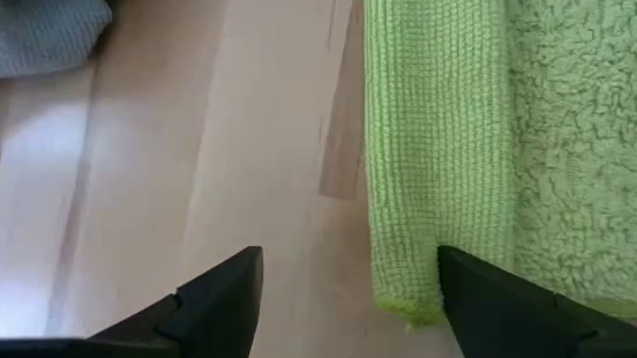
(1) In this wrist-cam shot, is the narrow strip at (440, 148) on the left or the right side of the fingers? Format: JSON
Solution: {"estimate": "right"}
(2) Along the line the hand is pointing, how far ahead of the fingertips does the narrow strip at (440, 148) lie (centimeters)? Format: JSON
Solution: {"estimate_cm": 0.6}
